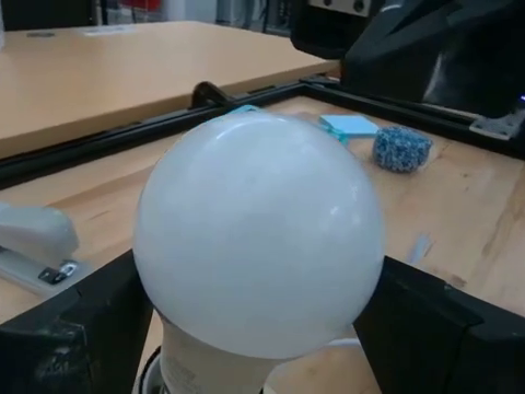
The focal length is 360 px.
Edge to edge, the small patterned ball spans 61 mm.
The width of the lightbulb is 54 mm.
The 3D distance between the lightbulb at (258, 231) and the small patterned ball at (403, 146) comes to 393 mm.
